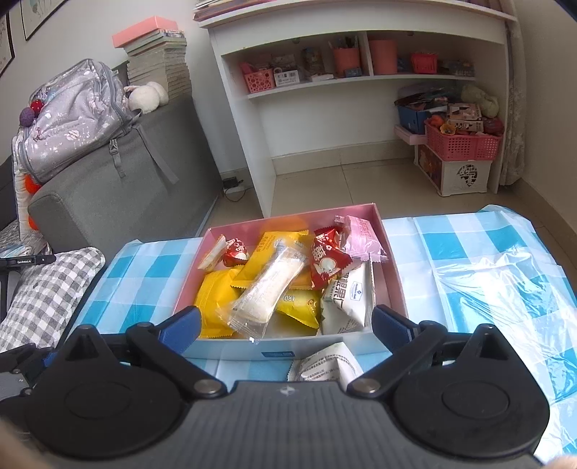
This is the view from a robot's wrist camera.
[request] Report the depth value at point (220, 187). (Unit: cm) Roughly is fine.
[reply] The depth is 122 cm.
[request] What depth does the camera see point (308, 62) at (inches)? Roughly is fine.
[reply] Looks like 35 in.
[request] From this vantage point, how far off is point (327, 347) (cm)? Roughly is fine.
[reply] Close to 22 cm.
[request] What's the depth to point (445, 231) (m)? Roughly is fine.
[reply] Looks like 0.35 m.
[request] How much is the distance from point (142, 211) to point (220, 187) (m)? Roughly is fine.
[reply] It's about 0.59 m.
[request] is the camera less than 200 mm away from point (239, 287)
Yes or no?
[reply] no
